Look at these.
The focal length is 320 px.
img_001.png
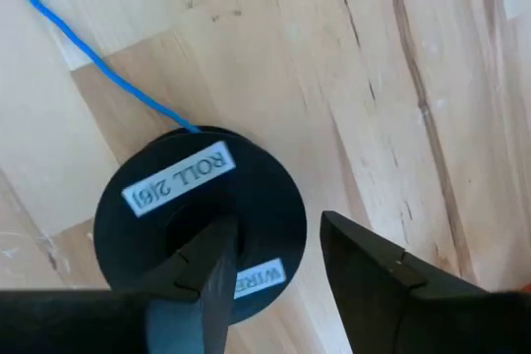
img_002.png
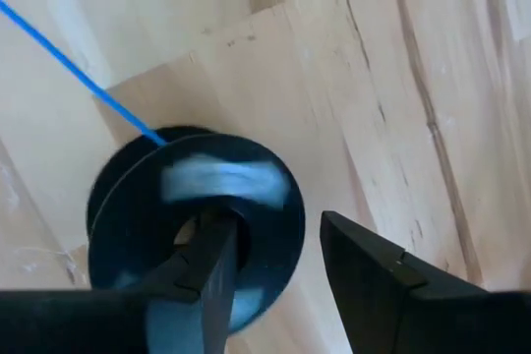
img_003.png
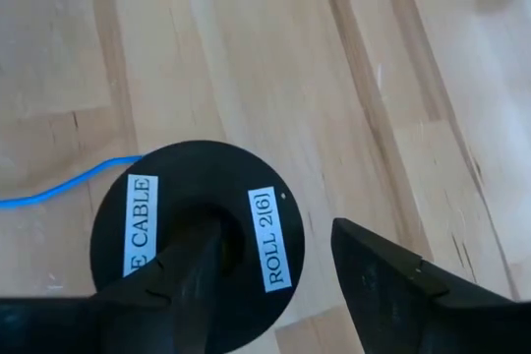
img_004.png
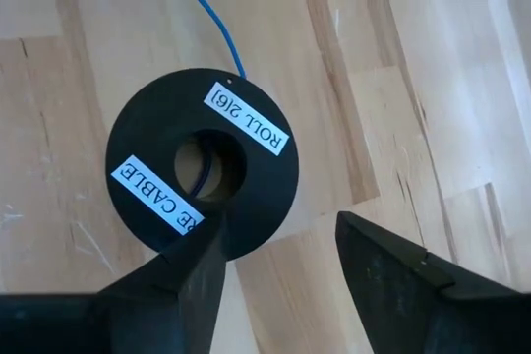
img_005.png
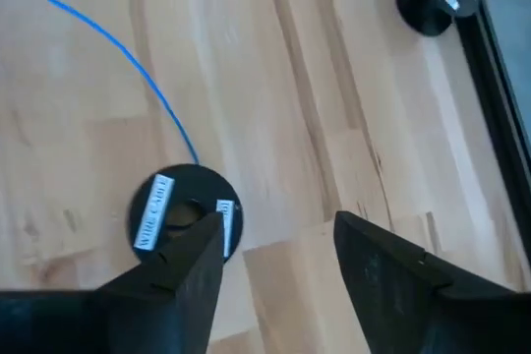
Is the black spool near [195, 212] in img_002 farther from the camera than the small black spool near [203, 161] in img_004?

no

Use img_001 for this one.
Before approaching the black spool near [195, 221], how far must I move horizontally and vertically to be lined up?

2.8 centimetres left and 0.8 centimetres up

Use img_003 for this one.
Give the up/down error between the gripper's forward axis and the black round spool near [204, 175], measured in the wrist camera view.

2.0 centimetres up

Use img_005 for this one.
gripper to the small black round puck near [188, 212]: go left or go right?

left

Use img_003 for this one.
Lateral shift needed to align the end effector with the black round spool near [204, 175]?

2.5 centimetres left

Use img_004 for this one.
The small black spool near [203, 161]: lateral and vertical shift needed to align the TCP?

2.9 centimetres left and 1.6 centimetres up

